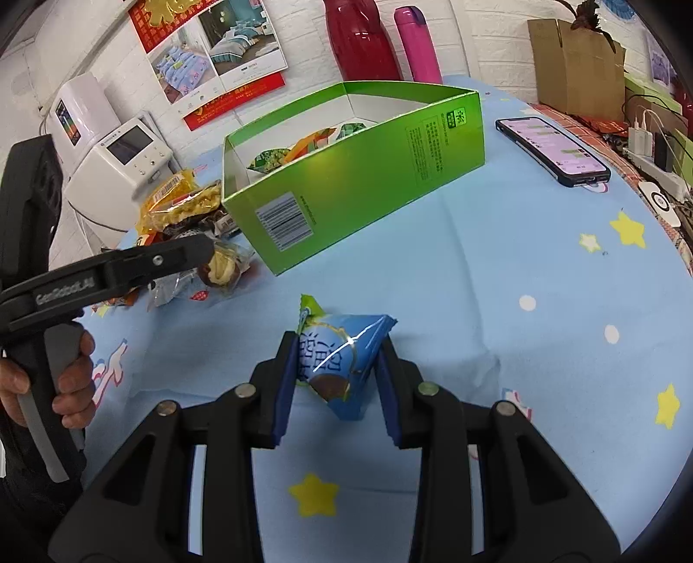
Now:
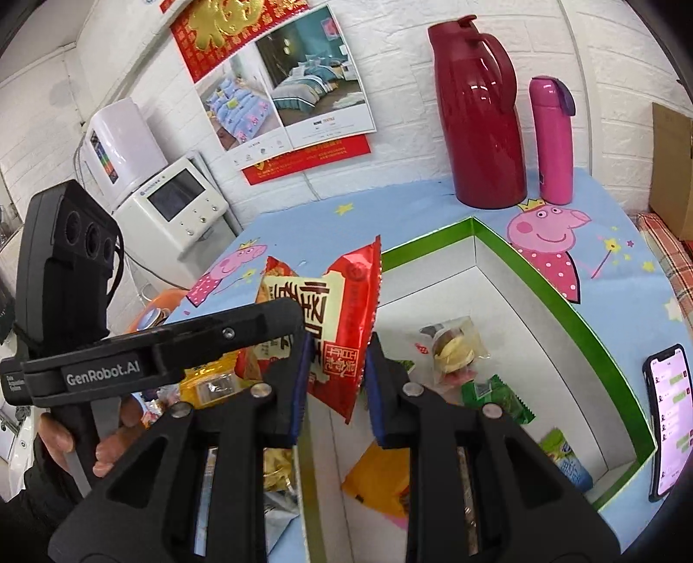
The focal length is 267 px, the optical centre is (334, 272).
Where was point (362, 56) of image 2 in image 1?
[277, 17]
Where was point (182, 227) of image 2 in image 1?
[135, 168]
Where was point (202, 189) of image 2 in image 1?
[151, 141]
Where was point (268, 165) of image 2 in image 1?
[206, 110]
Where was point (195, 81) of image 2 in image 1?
[148, 52]
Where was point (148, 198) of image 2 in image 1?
[107, 148]
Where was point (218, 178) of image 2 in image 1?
[163, 131]
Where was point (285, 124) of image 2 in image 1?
[219, 74]
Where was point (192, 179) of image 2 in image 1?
[142, 134]
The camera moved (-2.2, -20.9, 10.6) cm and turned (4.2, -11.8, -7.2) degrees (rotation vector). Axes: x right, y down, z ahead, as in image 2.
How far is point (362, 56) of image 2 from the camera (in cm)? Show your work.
In image 1: (277, 17)
Lens distortion: too large to triangulate
Estimated depth ≈ 37.2 cm
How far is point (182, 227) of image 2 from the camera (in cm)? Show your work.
In image 1: (135, 168)
Lens distortion: too large to triangulate
Estimated depth ≈ 61.5 cm
